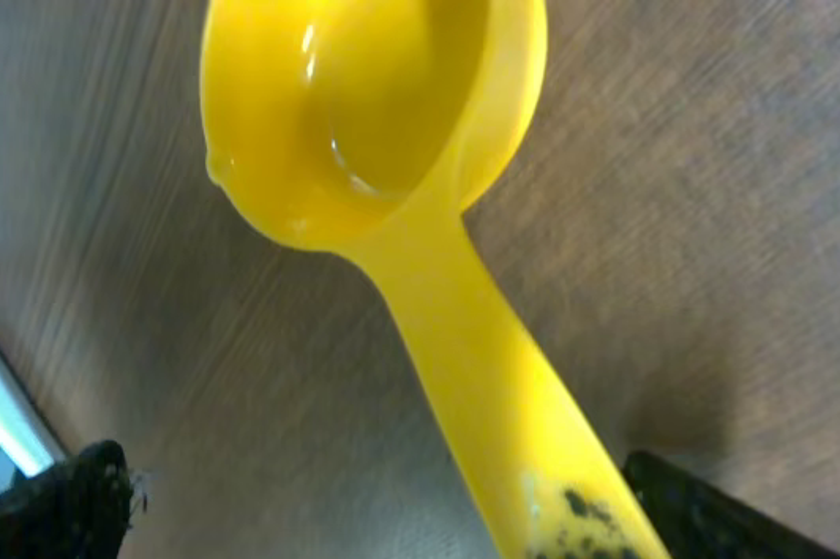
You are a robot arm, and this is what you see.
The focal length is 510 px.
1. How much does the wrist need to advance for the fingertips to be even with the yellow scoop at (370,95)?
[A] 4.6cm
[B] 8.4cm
[A] 4.6cm
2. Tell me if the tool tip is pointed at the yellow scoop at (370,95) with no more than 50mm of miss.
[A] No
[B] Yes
[A] No
